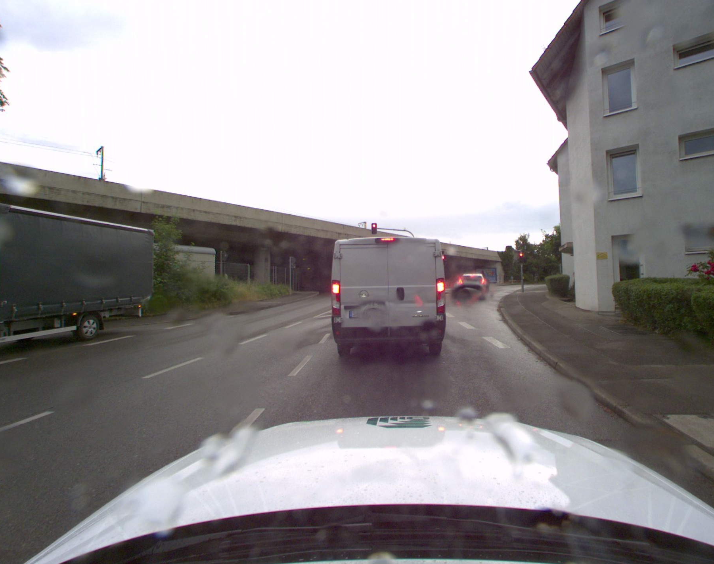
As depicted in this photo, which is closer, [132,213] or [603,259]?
[603,259]

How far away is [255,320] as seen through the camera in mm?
14764

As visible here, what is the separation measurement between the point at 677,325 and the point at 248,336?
9.80 metres

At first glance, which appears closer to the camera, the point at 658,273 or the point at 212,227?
the point at 658,273

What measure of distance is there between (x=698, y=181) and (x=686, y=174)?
0.38 m

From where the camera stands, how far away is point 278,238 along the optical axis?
3878 cm

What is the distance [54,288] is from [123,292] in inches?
87.9

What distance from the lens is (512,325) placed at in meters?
10.5

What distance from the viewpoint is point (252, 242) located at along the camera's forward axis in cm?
3681

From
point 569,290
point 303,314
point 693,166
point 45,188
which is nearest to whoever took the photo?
point 693,166

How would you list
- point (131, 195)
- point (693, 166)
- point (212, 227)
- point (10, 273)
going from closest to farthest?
point (10, 273)
point (693, 166)
point (131, 195)
point (212, 227)

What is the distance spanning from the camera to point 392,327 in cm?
675

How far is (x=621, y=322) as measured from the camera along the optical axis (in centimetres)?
934

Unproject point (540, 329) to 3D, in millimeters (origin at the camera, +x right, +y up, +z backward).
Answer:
(4613, -1175, -9226)

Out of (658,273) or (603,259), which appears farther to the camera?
(603,259)

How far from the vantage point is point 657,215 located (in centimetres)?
1057

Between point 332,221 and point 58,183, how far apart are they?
21.6 m

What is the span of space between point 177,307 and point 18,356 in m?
9.46

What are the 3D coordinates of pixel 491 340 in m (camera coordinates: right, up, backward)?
(3.12, -1.32, -8.58)

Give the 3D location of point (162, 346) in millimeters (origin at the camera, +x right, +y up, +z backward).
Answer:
(-4518, -1480, -9609)

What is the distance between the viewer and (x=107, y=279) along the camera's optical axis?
38.2ft

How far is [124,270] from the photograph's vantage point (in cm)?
1241

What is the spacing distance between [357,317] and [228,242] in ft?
107
